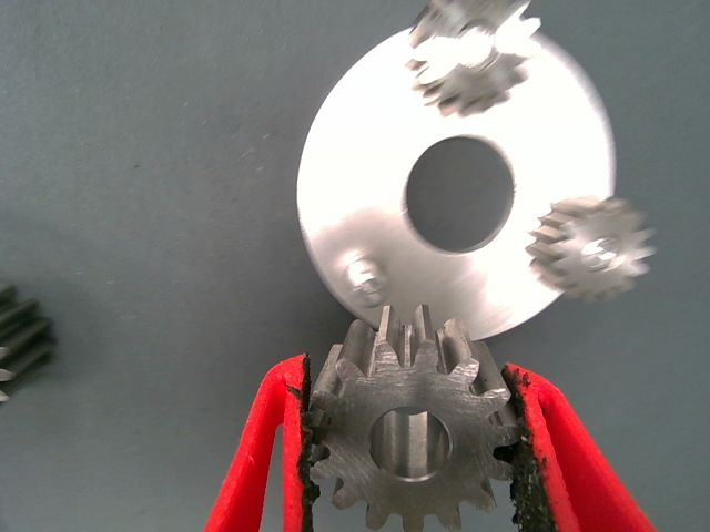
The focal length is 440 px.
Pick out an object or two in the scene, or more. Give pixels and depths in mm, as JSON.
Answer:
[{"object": "bare peg", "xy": [364, 279], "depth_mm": 194}, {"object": "round silver plate", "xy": [355, 176], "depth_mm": 184}, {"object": "smaller gear", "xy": [411, 439], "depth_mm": 91}]

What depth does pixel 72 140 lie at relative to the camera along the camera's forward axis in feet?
0.570

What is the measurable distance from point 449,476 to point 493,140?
0.481ft

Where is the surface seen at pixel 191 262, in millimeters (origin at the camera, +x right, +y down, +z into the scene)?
(-76, -4, 192)

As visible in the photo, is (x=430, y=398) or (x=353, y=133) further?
(x=353, y=133)

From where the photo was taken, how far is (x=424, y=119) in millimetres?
180

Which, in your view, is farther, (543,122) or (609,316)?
(609,316)

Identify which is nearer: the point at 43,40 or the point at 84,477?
the point at 43,40

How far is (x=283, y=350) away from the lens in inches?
8.18

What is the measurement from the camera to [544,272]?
18.5 cm

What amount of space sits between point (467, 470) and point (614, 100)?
186mm

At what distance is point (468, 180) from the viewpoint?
19.5cm

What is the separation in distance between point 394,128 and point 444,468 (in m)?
0.138

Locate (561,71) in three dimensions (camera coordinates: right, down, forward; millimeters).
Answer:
(84, -84, 181)

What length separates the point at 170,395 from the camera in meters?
0.208

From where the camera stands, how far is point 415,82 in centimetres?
17.6

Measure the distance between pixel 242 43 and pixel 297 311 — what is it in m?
0.116

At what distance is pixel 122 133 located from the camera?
0.175 m
